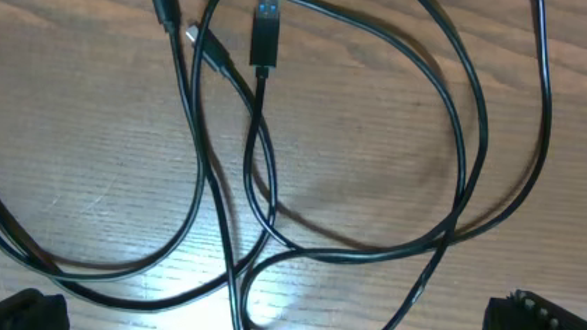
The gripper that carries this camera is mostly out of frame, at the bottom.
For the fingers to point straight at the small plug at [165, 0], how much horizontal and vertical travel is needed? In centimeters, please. 6.1 to the left, 4.0 up
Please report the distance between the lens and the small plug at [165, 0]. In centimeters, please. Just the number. 24.5
